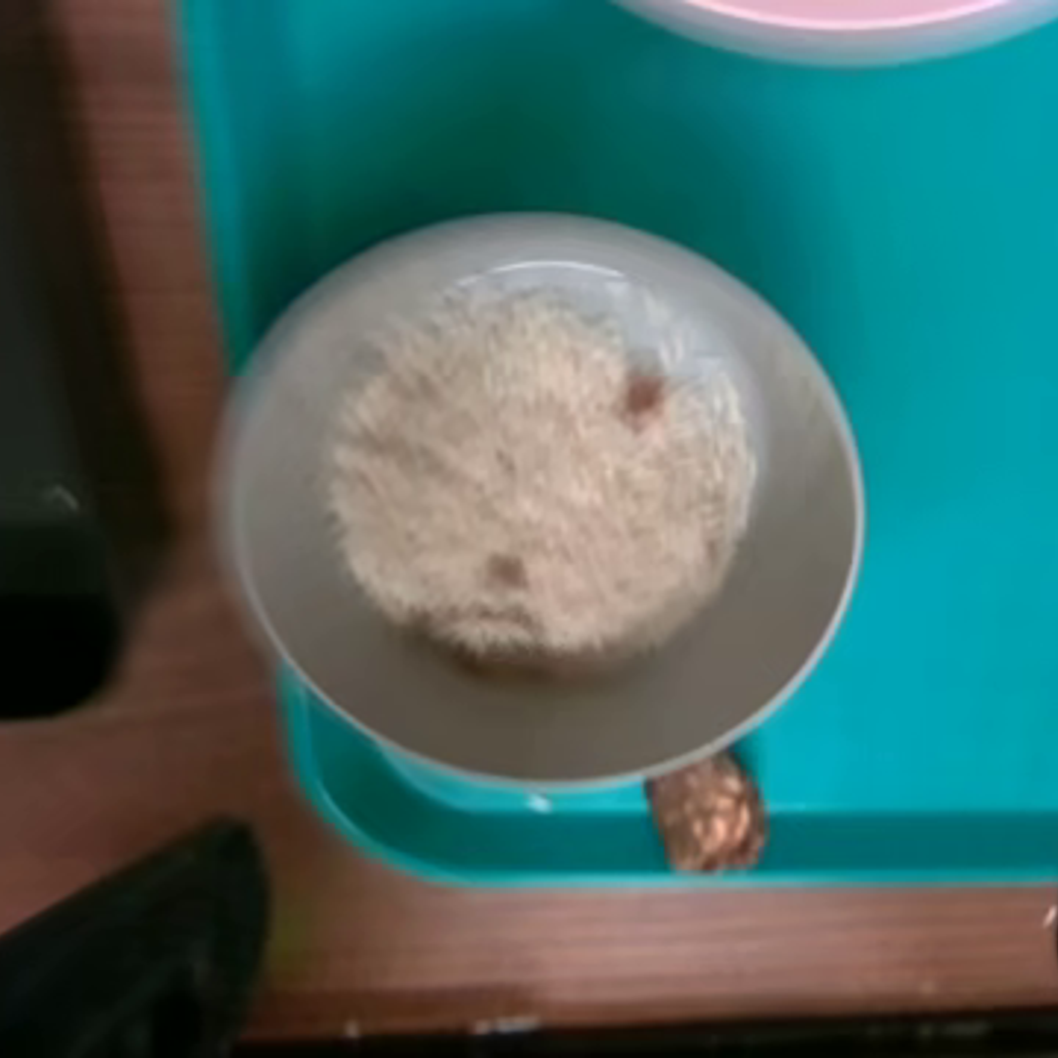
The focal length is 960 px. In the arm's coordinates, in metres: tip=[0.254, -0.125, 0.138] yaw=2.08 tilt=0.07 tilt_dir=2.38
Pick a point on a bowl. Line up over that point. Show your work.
Bowl: at (609, 730)
Spot straight below the gripper: (625, 443)
Error right in the picture ≈ -0.004 m
Error up in the picture ≈ -0.063 m
Picture right, in the arm's axes = (cos(yaw), sin(yaw)) = (cos(2.08), sin(2.08)) = (-0.487, 0.873)
Picture up, in the arm's axes = (-sin(yaw), cos(yaw)) = (-0.873, -0.487)
Move = error right × picture right + error up × picture up = -0.004 × (-0.487, 0.873) + (-0.063) × (-0.873, -0.487) = (0.057, 0.027) m
New position = tip + move = (0.254, -0.125) + (0.057, 0.027) = (0.311, -0.098) m
Length of the move = √(0.057² + 0.027²) = 0.063 m
Lined up already (within 0.02 m)? 0.063 ≥ 0.02, so no
